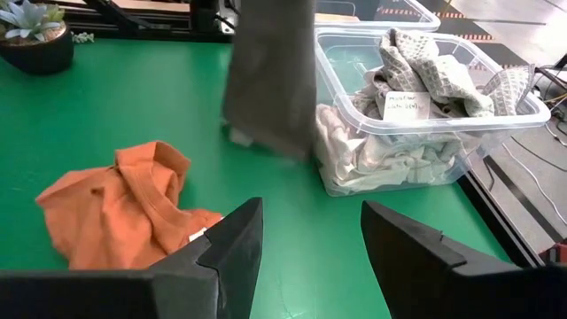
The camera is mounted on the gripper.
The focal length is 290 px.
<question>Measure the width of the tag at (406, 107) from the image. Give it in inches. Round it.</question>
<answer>The breadth of the tag at (406, 107) is about 1 in.</answer>
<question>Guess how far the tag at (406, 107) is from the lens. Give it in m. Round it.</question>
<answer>The estimated depth of the tag at (406, 107) from the camera is 0.26 m.</answer>
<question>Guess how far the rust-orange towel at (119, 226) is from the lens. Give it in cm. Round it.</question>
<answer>The range from the camera to the rust-orange towel at (119, 226) is 23 cm.</answer>
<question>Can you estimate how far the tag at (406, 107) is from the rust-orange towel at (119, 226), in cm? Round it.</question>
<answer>The rust-orange towel at (119, 226) and the tag at (406, 107) sit about 27 cm from each other.</answer>
